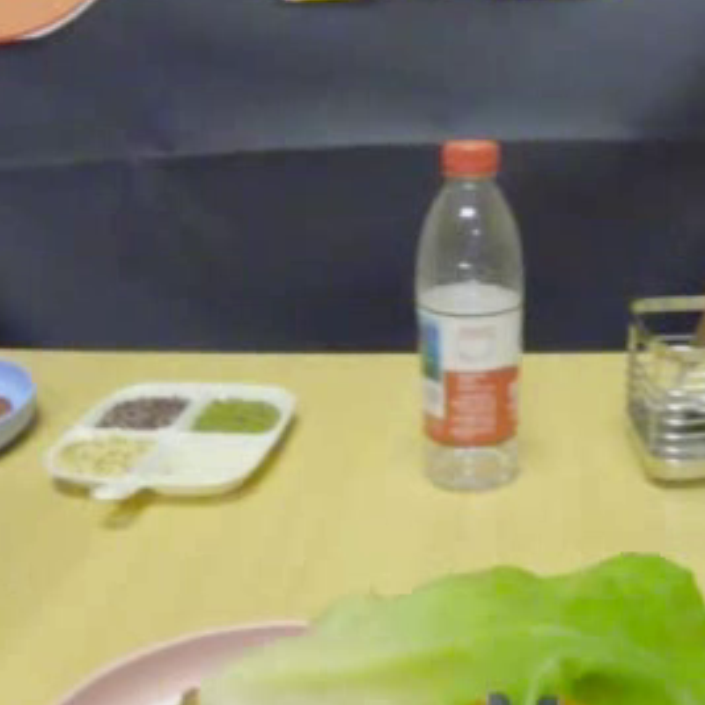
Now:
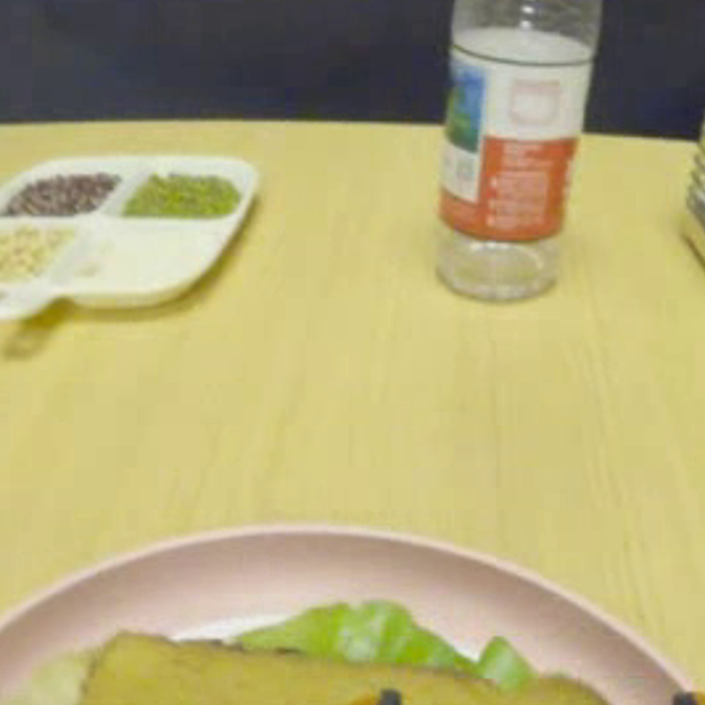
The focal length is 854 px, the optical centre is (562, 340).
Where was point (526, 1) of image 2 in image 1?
[463, 266]
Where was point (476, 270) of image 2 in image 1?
[454, 468]
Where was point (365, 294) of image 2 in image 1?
[374, 488]
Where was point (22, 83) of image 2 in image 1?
[103, 309]
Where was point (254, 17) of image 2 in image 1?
[293, 257]
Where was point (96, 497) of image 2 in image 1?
[170, 622]
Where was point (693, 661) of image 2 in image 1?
out of view
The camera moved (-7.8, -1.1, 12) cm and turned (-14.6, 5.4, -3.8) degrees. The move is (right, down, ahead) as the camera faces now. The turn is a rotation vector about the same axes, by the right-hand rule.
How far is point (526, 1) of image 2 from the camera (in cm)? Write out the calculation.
In image 1: (463, 266)
Lens distortion: too large to triangulate
Estimated depth ≈ 32.4 cm
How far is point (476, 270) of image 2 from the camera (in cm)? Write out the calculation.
In image 1: (454, 468)
Lens distortion: too large to triangulate
Estimated depth ≈ 39.7 cm
